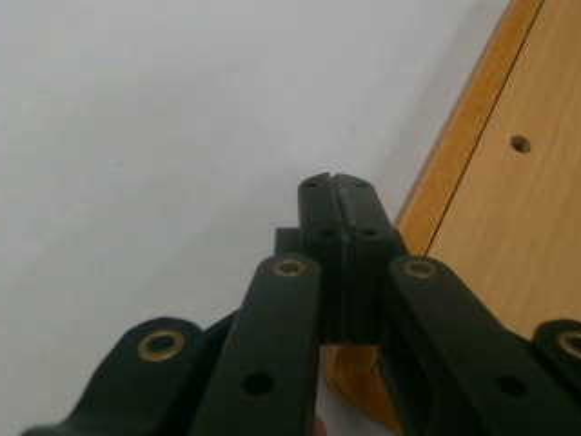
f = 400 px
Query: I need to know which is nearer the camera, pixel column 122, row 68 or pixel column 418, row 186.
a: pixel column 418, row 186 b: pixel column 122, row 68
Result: a
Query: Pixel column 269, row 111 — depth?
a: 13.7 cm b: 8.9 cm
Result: a
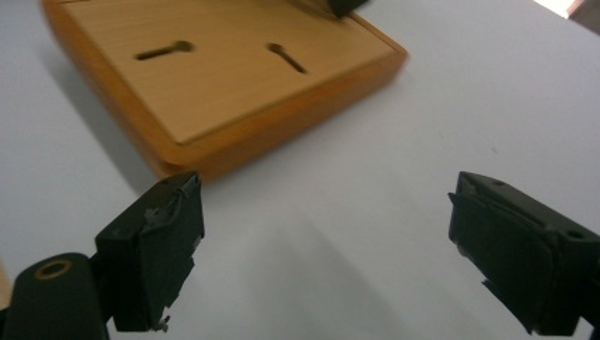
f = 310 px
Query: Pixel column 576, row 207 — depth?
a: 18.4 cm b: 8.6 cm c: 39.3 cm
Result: a
